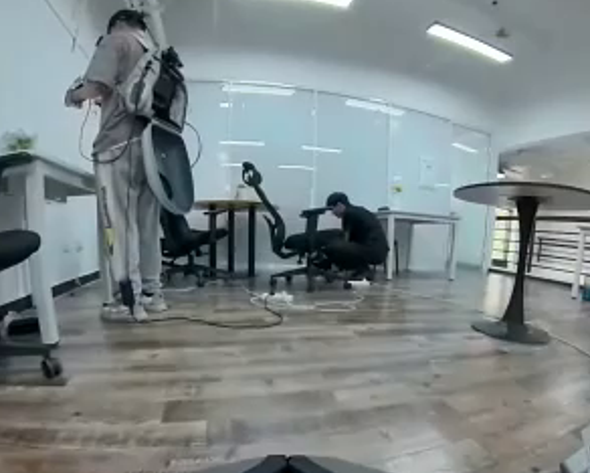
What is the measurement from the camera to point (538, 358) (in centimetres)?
100.9

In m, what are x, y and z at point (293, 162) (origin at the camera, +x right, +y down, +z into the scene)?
(-0.010, -0.935, 3.930)

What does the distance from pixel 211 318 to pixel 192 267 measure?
1.287 metres

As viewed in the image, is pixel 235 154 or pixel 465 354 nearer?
pixel 465 354

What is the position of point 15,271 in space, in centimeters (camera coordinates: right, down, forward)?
(-164.4, 12.2, 141.5)

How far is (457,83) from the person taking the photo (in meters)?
4.578

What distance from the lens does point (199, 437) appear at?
0.529m

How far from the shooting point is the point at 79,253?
7.716ft

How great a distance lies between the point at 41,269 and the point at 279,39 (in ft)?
13.251

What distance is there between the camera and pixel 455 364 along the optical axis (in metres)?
0.963

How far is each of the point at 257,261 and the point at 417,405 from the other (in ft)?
9.725

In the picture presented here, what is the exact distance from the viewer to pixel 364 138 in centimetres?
418.5

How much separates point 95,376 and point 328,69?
14.305ft

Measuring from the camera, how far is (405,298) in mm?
2159

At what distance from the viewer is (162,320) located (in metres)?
1.374

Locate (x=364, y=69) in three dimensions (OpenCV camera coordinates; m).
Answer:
(0.961, -2.352, 4.172)

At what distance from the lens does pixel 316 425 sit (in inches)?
23.56

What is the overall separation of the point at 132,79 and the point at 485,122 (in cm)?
534.1

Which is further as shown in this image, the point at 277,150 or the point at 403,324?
the point at 277,150

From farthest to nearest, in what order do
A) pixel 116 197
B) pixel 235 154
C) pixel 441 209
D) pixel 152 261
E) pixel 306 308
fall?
pixel 441 209
pixel 235 154
pixel 306 308
pixel 152 261
pixel 116 197

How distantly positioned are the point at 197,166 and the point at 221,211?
3.488 ft

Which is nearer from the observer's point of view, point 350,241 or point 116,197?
point 116,197

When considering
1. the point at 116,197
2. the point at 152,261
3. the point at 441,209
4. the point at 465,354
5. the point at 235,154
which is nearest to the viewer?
the point at 465,354
